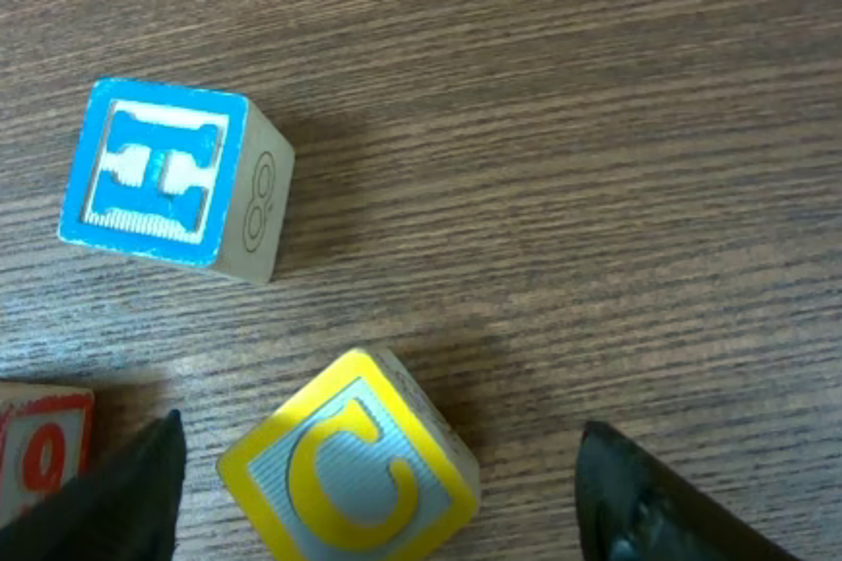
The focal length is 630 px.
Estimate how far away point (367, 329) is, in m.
0.130
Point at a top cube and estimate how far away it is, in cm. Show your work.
Location: (185, 160)
Edges: (163, 258), (199, 89)
Size in pixels = sqrt((199 - 163)^2 + (258 - 89)^2) = 173 px
Actual size ≈ 3.0 cm
Distance = focal length * actual size / size in pixels = 630 * 3.0 / 173 = 10.9 cm
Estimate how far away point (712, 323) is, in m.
0.121
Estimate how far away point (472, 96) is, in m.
0.137
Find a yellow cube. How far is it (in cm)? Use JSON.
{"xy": [350, 474], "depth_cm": 9.4}
